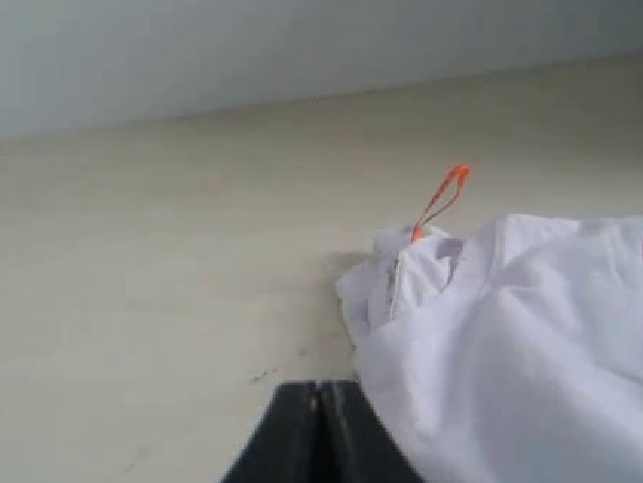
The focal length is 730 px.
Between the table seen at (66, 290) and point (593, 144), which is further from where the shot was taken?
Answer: point (593, 144)
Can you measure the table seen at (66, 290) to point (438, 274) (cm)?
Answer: 24.2 cm
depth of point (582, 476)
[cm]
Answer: 25.0 cm
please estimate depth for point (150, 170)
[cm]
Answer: 59.2 cm
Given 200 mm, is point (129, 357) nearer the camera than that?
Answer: no
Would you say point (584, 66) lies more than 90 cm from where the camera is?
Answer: no
